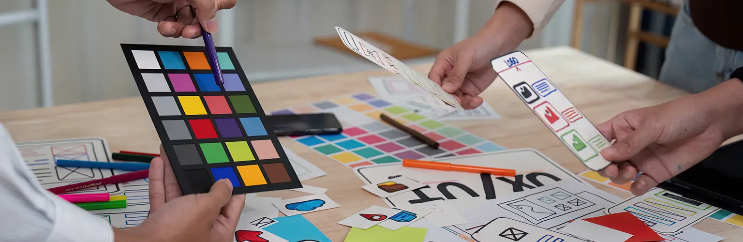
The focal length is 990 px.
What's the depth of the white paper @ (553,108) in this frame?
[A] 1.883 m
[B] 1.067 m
[B]
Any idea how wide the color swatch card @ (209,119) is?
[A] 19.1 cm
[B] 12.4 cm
[B]
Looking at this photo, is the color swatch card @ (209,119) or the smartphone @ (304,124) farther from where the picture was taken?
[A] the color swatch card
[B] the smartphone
[B]
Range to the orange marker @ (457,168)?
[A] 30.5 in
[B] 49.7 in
[B]
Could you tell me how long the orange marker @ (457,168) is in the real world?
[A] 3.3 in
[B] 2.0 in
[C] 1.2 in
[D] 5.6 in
[D]
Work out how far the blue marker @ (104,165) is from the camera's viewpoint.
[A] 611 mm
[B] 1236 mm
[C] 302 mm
[B]
